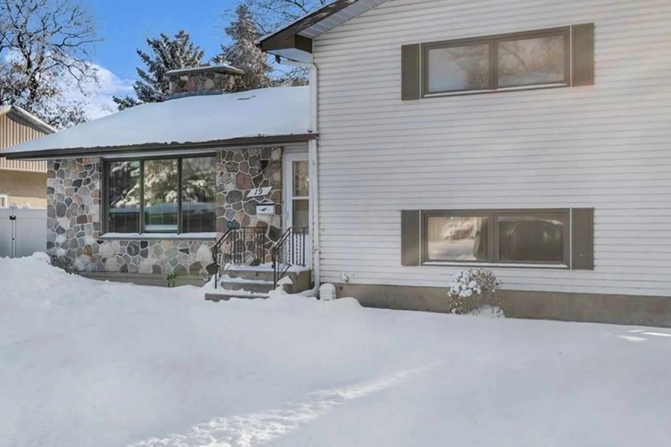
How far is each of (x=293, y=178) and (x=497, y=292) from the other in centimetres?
457

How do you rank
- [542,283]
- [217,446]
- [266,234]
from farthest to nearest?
[266,234] > [542,283] > [217,446]

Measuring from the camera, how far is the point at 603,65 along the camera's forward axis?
35.6ft

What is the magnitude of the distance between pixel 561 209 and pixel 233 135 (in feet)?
19.5

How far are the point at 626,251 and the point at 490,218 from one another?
185cm

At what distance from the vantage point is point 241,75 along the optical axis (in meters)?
23.3

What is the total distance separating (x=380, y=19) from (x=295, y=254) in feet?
14.5

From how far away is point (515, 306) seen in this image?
11.2 meters

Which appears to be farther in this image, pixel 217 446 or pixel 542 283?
pixel 542 283

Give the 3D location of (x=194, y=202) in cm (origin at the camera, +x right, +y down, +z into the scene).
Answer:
(-297, -43, 1501)

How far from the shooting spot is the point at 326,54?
1242 cm

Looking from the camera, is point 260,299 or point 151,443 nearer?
point 151,443

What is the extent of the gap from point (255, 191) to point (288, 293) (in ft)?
10.1

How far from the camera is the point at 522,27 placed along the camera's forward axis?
1129 cm

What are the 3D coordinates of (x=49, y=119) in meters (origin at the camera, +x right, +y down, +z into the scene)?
(-14.75, -5.36, 36.01)

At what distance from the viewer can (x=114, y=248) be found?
15457 mm

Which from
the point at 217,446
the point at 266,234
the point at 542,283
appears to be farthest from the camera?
the point at 266,234

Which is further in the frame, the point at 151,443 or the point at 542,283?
the point at 542,283

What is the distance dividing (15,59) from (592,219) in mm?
33514

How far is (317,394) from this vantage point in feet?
23.8

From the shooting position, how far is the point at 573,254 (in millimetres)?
10958

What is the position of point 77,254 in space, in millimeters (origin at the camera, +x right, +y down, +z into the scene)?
(-5763, 698, 15715)

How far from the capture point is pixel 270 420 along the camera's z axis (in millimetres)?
6489
